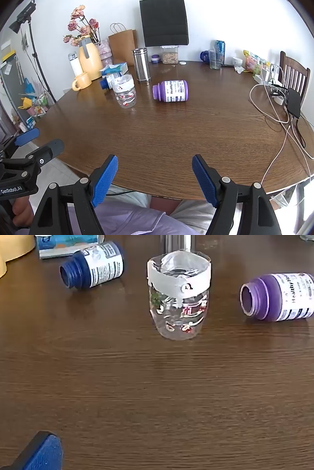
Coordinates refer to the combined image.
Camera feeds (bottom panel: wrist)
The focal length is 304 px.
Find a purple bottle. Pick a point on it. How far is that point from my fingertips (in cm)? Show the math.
Where the fingertips would meet: at (187, 427), depth: about 13.1 cm
Purple bottle: at (282, 295), depth: about 35.7 cm
Ahead = object depth - fingertip depth = 35.7 - 13.1 = 22.6 cm
Right of the fingertips: about 11.5 cm
Down from the fingertips: about -10.0 cm
Total distance = sqrt(ahead^2 + right^2 + down^2) = sqrt(22.6^2 + 11.5^2 + (-10.0)^2) = 27.3 cm
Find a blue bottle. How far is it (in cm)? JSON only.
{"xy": [93, 264], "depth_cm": 42.2}
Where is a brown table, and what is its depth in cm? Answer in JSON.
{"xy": [170, 406], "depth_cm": 28.6}
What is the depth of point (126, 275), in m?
0.49
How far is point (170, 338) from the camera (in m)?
0.36
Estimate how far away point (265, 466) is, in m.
0.24
